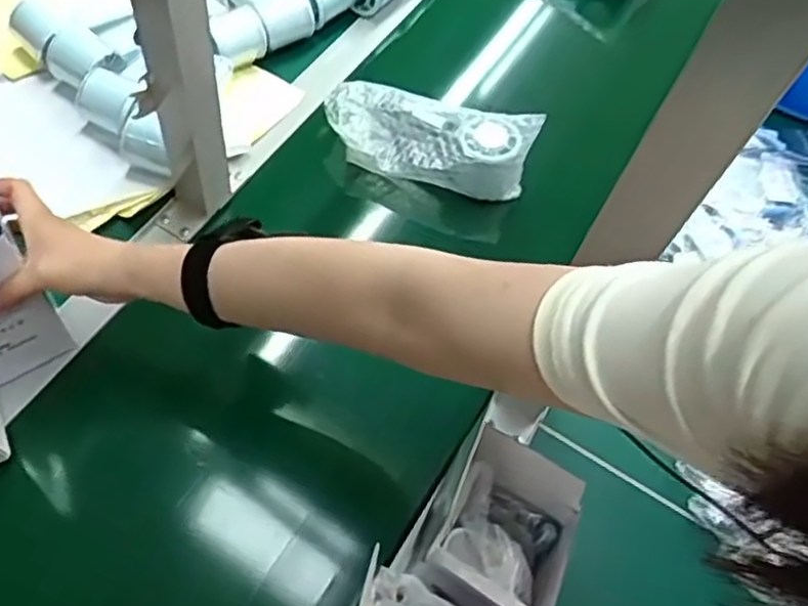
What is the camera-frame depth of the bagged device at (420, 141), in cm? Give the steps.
Edges: (323, 108), (531, 147)
Actual size across the view ≈ 20.3 cm
Apparent size = √((531 − 323)² + (147 − 108)²) = 212 px
Focal length ≈ 720 px
Depth = focal length × actual size ÷ apparent size = 720 × 20.3 ÷ 212 = 68.9 cm
